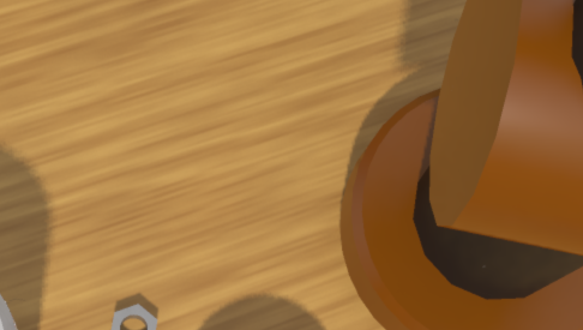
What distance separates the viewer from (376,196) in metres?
0.554

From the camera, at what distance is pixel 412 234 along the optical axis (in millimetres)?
551

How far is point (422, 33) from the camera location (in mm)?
619

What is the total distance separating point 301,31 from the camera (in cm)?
60.9

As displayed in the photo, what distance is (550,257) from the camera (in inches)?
18.40

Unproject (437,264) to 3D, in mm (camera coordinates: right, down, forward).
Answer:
(64, 44, 545)

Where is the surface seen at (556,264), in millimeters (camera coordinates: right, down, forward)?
(101, 38, 477)

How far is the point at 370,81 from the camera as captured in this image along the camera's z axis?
1.992 feet

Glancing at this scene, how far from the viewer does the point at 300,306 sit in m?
0.570

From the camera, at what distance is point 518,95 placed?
373 millimetres

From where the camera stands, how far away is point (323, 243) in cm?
58.1
